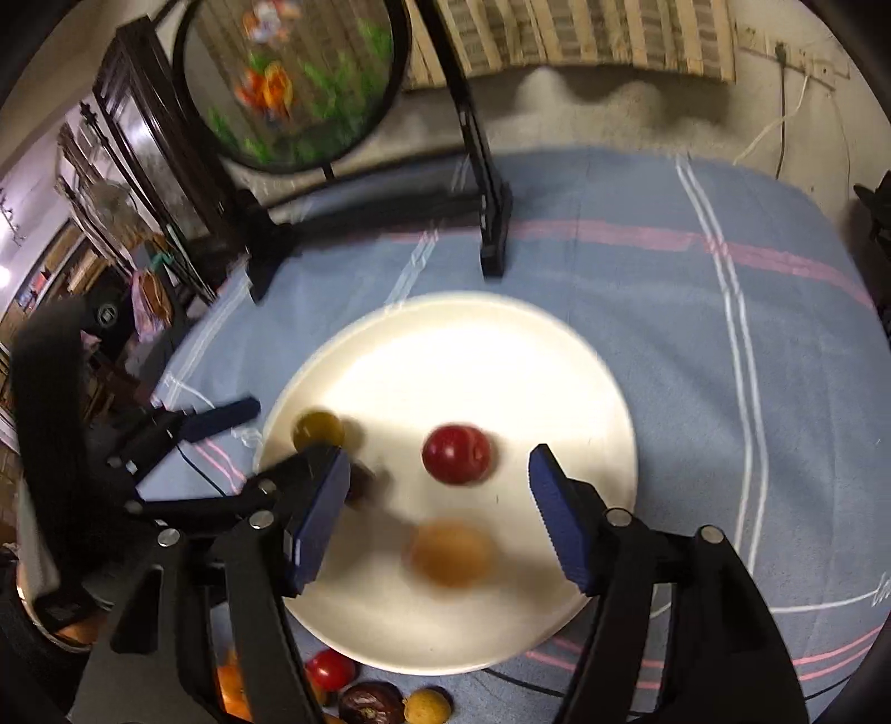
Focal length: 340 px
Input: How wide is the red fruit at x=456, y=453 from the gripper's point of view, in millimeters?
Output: 39 millimeters
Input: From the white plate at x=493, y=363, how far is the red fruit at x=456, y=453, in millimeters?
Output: 83 millimeters
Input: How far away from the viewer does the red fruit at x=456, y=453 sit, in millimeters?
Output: 179 millimeters
